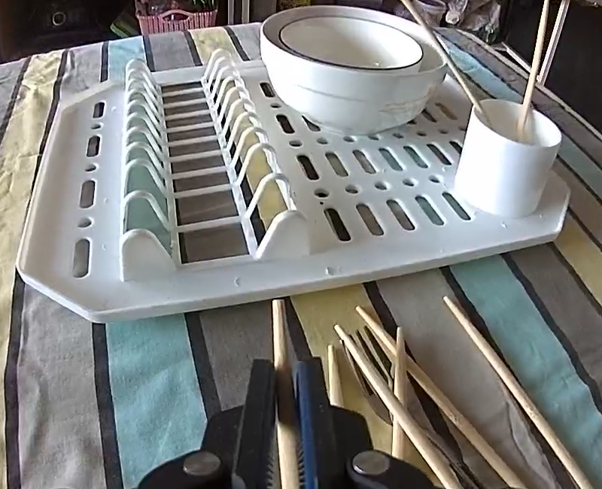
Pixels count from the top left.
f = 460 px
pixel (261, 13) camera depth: 143.0 centimetres
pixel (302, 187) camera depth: 31.9 centimetres
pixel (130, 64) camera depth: 38.9 centimetres
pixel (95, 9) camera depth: 115.6 centimetres
